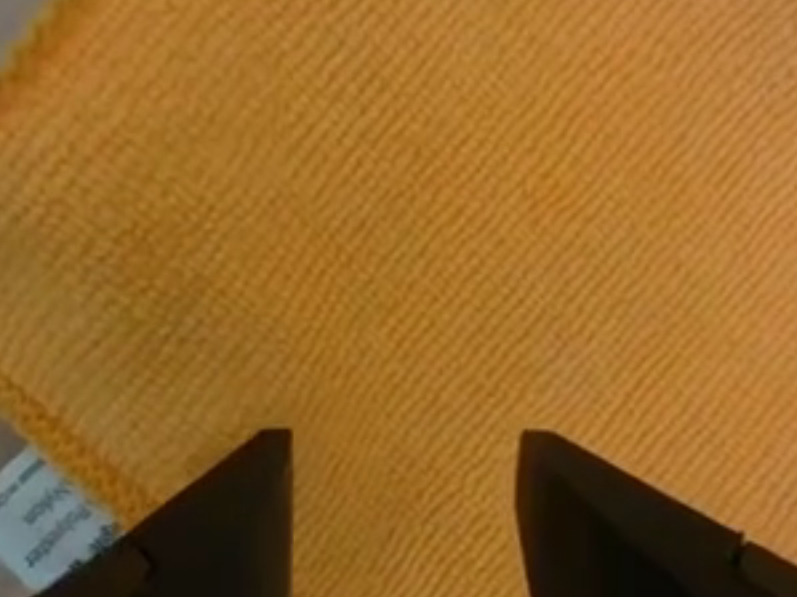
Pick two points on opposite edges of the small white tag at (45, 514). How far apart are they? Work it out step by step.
True size: about 1.5 cm
Edge pixels: (0, 560), (74, 486)
Size in the image = sqrt((74 - 0)^2 + (560 - 486)^2) = 105 px
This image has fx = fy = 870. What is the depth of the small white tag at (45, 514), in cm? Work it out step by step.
Depth = focal length * true size / size in the image = 870 * 1.5 / 105 = 12.4 cm
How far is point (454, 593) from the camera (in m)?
0.138
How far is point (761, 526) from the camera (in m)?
0.150
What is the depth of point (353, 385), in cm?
12.7
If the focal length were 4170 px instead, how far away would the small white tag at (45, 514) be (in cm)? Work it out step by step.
Depth = focal length * true size / size in the image = 4170 * 1.5 / 105 = 59.6 cm
